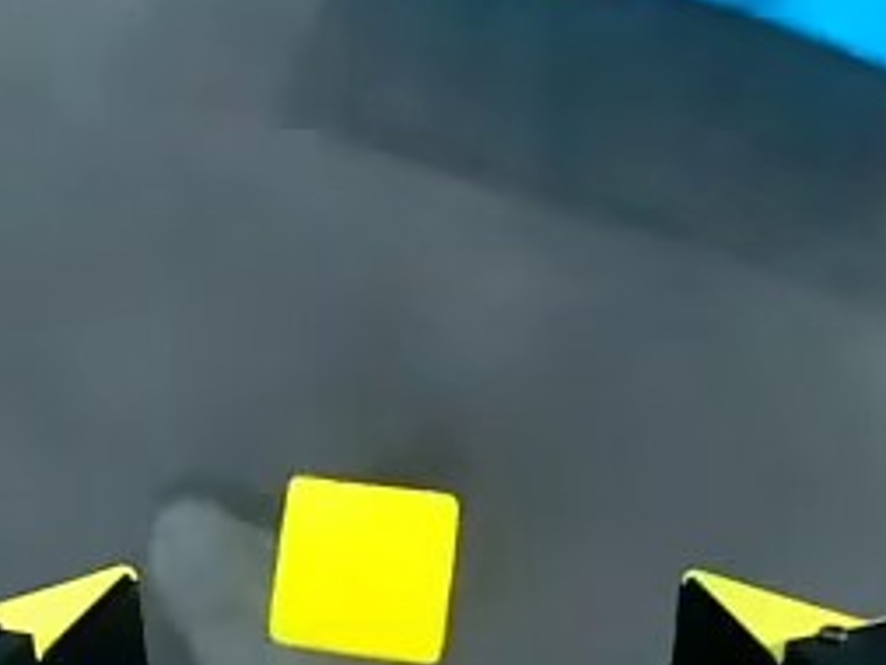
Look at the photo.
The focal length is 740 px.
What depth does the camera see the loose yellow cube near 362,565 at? 4.8 in
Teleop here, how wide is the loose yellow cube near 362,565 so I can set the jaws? 1.2 in
